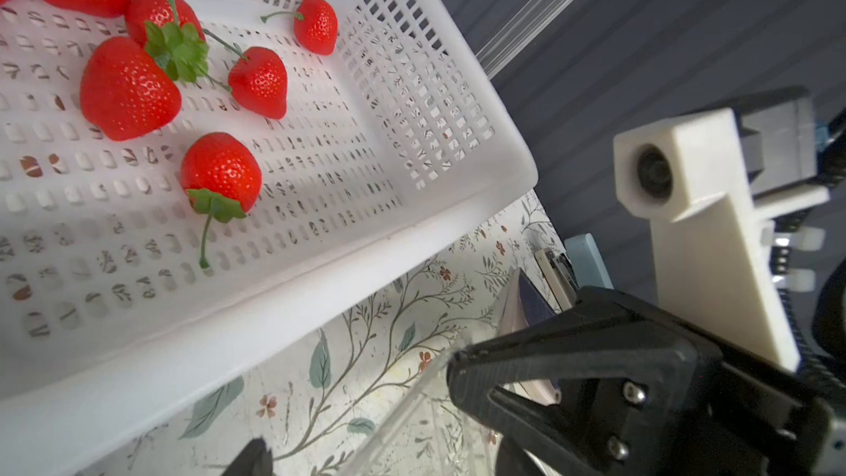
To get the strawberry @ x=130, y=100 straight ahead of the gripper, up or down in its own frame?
Shift up.
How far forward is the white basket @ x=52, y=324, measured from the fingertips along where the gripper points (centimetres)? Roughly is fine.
Approximately 5 cm.
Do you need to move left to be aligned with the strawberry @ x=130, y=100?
Yes
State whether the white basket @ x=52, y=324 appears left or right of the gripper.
Left, as far as I can tell.
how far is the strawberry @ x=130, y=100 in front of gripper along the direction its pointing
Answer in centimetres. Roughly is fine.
The strawberry @ x=130, y=100 is 11 cm ahead.
